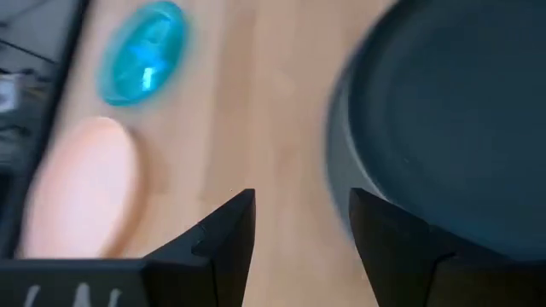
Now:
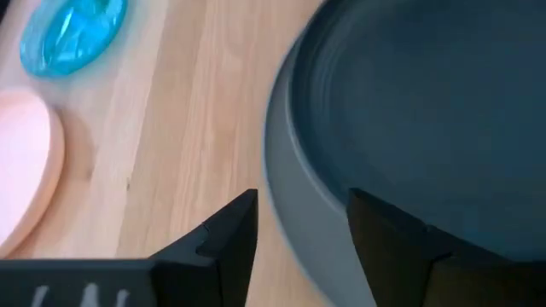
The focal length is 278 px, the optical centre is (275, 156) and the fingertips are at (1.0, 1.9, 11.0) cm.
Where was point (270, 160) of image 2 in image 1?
[332, 172]
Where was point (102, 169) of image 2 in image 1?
[176, 184]
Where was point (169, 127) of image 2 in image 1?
[232, 147]
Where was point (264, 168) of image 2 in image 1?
[327, 176]
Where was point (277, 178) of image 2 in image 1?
[338, 184]
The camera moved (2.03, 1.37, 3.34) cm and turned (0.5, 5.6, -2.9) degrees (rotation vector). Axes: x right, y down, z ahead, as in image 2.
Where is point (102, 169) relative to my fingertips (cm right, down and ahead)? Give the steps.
Same point in image 1: (176, 184)
Lens distortion: small
Without the rotation = (176, 184) rotated by (-0.5, -5.6, 2.9) degrees = (143, 182)
Shift in x = 143 - 102 = 41 px
Pixels from centre = 143 - 275 = -132 px
Depth = (focal length * move right - pixels from centre * move ahead) / shift = (278 * 2.03 - (-132) * 3.34) / 41 = (564.34 - (-440.88)) / 41 = 1005.22 / 41 = 24.5 cm
Right of the camera = (x - centre x) * depth / focal length = (102 - 275) * 24.5 / 278 = -15.2 cm
Down from the camera = (y - centre y) * depth / focal length = (169 - 156) * 24.5 / 278 = 1.1 cm
From the fingertips = (right, down, depth) - fingertips = (-15.2, 1.1, 24.5) - (1.0, 1.9, 11.0) = (-16.2, -0.8, 13.5) cm
Between the fingers? no
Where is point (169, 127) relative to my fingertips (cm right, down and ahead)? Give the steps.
Same point in image 1: (232, 147)
Lens distortion: small
Without the rotation = (232, 147) rotated by (-0.5, -5.6, 2.9) degrees = (204, 146)
Shift in x = 204 - 169 = 35 px
Pixels from centre = 204 - 275 = -71 px
Depth = (focal length * move right - pixels from centre * move ahead) / shift = (278 * 2.03 - (-71) * 3.34) / 35 = (564.34 - (-237.14)) / 35 = 801.48 / 35 = 22.9 cm
Right of the camera = (x - centre x) * depth / focal length = (169 - 275) * 22.9 / 278 = -8.7 cm
Down from the camera = (y - centre y) * depth / focal length = (127 - 156) * 22.9 / 278 = -2.4 cm
From the fingertips = (right, down, depth) - fingertips = (-8.7, -2.4, 22.9) - (1.0, 1.9, 11.0) = (-9.7, -4.3, 11.9) cm
Between the fingers? no
